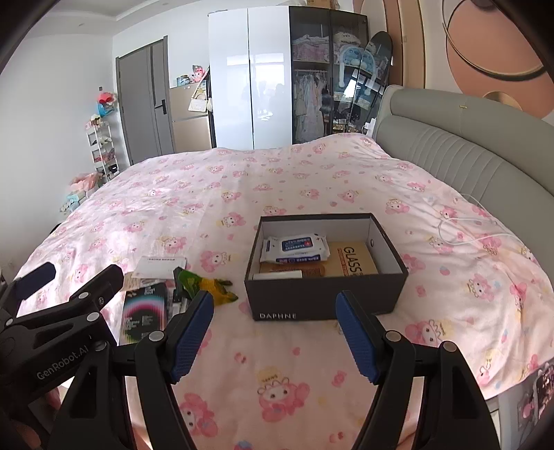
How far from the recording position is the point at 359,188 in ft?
2.53

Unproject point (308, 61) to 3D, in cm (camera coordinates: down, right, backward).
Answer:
(-169.9, 33.4, -153.7)

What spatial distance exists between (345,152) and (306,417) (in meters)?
1.21

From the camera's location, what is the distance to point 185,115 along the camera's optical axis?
6.093 ft

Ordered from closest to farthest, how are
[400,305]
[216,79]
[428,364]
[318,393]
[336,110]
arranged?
[428,364], [318,393], [400,305], [216,79], [336,110]

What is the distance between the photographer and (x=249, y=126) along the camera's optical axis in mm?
1917

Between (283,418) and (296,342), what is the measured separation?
150mm

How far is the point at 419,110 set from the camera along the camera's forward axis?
2.658 feet

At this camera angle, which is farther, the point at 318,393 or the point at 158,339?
the point at 318,393

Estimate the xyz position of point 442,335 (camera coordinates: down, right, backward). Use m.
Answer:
(0.186, 0.315, -0.273)

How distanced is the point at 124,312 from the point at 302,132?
2.10 m

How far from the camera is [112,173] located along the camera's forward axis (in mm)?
2101

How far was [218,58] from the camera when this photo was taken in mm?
1475

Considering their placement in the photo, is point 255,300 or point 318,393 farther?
point 255,300

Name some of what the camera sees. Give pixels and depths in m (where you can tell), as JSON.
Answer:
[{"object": "wipes pack", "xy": [293, 248], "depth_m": 0.522}, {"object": "green-yellow cloth", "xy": [211, 285], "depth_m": 0.434}, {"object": "black open box", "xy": [322, 300], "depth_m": 0.371}, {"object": "white cable", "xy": [464, 228]}]

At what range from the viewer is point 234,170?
1047 millimetres

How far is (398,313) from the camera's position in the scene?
36.5cm

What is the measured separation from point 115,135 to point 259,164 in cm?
253.3
